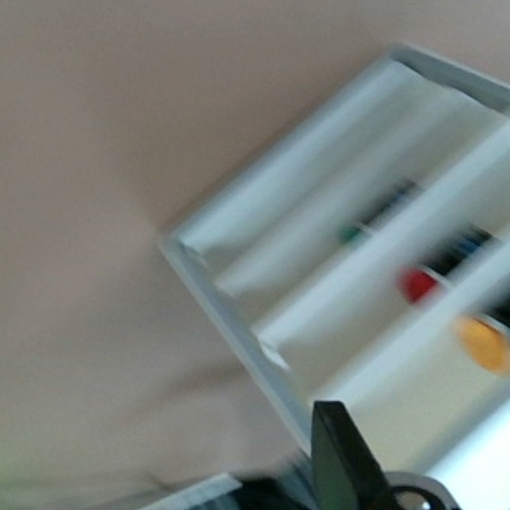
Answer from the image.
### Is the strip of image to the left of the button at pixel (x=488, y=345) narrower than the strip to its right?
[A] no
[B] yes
A

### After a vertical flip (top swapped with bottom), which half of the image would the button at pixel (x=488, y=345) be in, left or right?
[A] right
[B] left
A

